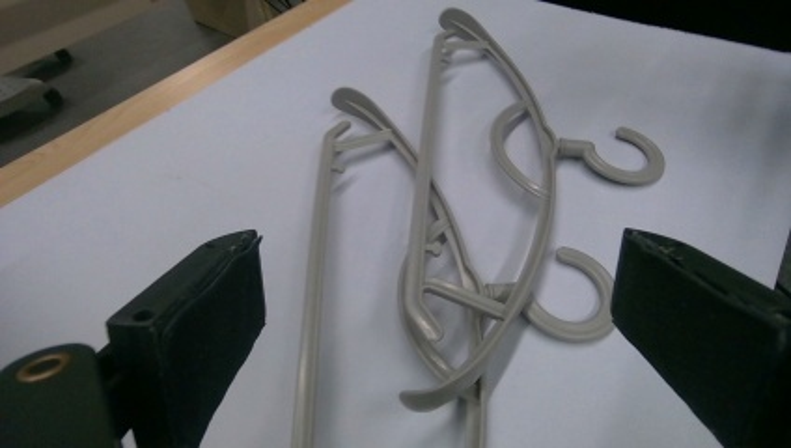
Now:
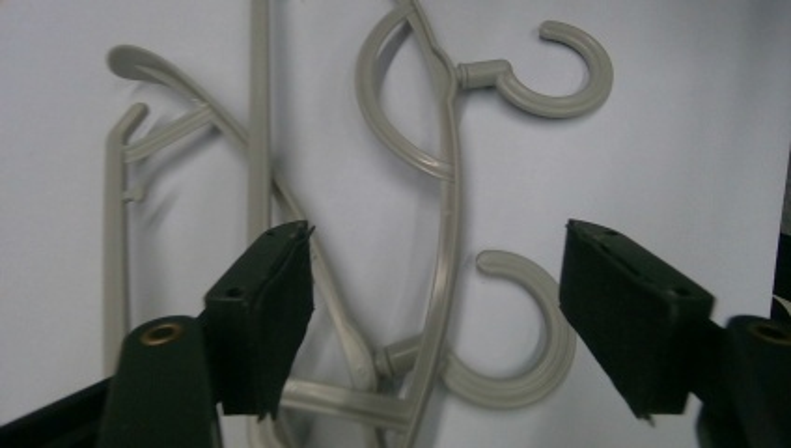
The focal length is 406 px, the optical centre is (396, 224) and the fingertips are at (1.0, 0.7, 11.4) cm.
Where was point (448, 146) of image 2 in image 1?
[548, 181]
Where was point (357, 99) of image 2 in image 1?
[490, 144]
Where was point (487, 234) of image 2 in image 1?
[566, 240]
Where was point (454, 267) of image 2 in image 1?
[542, 253]
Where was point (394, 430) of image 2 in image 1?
[494, 319]
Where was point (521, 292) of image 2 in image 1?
[585, 277]
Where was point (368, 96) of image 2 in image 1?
[498, 143]
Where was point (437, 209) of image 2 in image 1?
[535, 216]
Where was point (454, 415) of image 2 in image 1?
[529, 338]
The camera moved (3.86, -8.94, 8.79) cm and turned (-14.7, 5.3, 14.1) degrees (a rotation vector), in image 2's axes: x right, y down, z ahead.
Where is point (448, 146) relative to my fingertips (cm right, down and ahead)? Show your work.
In image 1: (548, 181)
Lens distortion: small
With the camera's turn undone = (548, 181) rotated by (14.7, -5.3, -14.1) degrees = (487, 40)
Parallax in y = 40 - 146 = -106 px
Pixels from centre = 40 - 224 = -184 px
Depth = (focal length × move down - pixels from centre × move ahead) / parallax = (406 × (-8.94) - (-184) × 8.79) / (-106) = (-3629.64 - (-1617.36)) / (-106) = -2012.28 / (-106) = 19.0 cm
Right of the camera = (x - centre x) × depth / focal length = (448 - 396) × 19.0 / 406 = 2.4 cm
Down from the camera = (y - centre y) × depth / focal length = (146 - 224) × 19.0 / 406 = -3.7 cm
From the fingertips = (right, down, depth) - fingertips = (2.4, -3.7, 19.0) - (1.0, 0.7, 11.4) = (1.4, -4.4, 7.6) cm
Would closing now pinch that exact spot? no
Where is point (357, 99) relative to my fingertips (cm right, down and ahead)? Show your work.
In image 1: (490, 144)
Lens distortion: small
With the camera's turn undone = (490, 144) rotated by (14.7, -5.3, -14.1) degrees = (421, 12)
Parallax in y = 12 - 99 = -87 px
Pixels from centre = 12 - 224 = -212 px
Depth = (focal length × move down - pixels from centre × move ahead) / parallax = (406 × (-8.94) - (-212) × 8.79) / (-87) = (-3629.64 - (-1863.48)) / (-87) = -1766.16 / (-87) = 20.3 cm
Right of the camera = (x - centre x) × depth / focal length = (357 - 396) × 20.3 / 406 = -2.0 cm
Down from the camera = (y - centre y) × depth / focal length = (99 - 224) × 20.3 / 406 = -6.2 cm
From the fingertips = (right, down, depth) - fingertips = (-2.0, -6.2, 20.3) - (1.0, 0.7, 11.4) = (-3.0, -6.9, 8.9) cm
Would closing now pinch that exact spot? no
